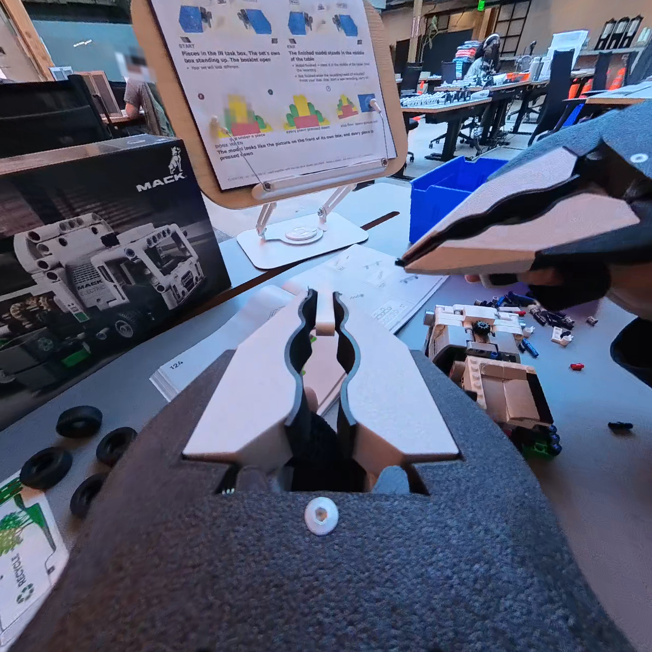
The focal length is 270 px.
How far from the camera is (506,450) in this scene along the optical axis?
6.5cm

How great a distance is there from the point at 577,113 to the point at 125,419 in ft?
12.512

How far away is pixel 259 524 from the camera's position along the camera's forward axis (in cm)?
4.9

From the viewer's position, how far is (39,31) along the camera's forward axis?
415.8 cm

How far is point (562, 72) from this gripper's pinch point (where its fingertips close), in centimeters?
359.8

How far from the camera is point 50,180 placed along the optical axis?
22.7 centimetres

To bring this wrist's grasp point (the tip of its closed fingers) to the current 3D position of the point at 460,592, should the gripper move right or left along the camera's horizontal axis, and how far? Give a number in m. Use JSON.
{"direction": "right", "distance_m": 0.020}

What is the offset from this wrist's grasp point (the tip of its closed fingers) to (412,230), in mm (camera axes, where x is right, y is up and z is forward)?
(151, 154, 328)

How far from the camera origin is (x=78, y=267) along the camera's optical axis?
26.2 cm

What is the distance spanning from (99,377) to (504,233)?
0.392 meters

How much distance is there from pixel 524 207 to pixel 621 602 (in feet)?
0.782

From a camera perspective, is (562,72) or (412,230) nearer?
(412,230)

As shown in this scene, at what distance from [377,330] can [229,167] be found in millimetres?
332

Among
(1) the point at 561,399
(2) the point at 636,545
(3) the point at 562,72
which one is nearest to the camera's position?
(2) the point at 636,545

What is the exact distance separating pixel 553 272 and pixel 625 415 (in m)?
0.204

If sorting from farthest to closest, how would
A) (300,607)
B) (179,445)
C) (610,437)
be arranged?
1. (610,437)
2. (179,445)
3. (300,607)

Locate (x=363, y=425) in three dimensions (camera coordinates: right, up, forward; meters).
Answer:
(0.010, -0.026, 0.070)

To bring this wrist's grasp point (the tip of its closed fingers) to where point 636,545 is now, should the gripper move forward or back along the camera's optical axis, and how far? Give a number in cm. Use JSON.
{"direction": "forward", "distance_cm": 2.6}

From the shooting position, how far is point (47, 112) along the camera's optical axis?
0.763m

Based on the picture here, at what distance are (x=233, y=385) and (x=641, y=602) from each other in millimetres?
268

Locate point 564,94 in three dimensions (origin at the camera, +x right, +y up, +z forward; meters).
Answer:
(2.016, 1.958, 2.315)

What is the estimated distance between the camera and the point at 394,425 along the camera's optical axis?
0.071 meters

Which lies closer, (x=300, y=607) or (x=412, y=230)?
(x=300, y=607)

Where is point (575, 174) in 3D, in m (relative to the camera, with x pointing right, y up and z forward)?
(0.139, 0.084, 0.152)

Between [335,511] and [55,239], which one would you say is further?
[55,239]

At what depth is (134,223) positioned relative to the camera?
28.6 centimetres

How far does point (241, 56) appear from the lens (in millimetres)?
330
